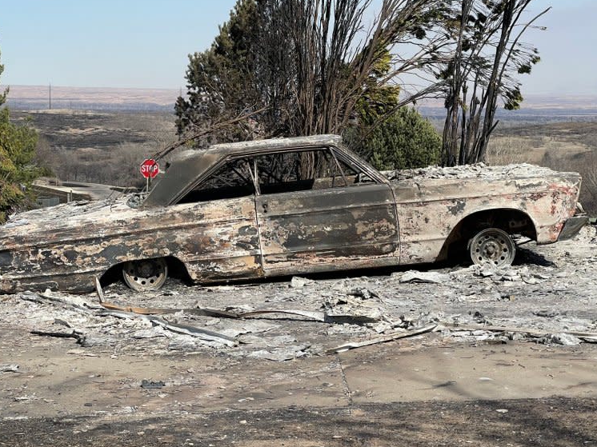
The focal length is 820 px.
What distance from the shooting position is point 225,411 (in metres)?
4.59

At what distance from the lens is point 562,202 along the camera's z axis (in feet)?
26.7

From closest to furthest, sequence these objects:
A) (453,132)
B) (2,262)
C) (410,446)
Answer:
(410,446)
(2,262)
(453,132)

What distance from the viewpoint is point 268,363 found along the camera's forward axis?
5.64 metres

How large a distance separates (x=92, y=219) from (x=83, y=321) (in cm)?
117

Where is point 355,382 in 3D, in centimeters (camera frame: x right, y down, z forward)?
(35, 97, 503)

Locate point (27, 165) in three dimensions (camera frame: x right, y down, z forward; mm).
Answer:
(-6231, -1344, 18852)

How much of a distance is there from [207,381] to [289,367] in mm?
587

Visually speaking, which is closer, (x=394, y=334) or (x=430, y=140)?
(x=394, y=334)

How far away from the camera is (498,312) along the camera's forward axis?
6.62 meters

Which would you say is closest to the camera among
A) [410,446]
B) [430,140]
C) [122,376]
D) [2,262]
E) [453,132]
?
[410,446]

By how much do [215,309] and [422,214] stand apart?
2.28m

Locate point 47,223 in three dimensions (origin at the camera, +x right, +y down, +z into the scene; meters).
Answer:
(-2.40, 0.00, 7.86)

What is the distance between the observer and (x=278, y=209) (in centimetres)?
782

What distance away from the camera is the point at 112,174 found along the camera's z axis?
212ft

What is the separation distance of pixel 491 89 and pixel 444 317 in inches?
301

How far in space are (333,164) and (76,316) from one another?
115 inches

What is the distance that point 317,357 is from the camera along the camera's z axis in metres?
5.71

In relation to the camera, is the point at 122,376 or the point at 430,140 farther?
the point at 430,140

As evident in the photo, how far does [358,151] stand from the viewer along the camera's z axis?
19.6 metres

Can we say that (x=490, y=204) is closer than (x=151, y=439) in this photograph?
No

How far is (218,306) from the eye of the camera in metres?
7.31

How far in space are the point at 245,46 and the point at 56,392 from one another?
2243 centimetres
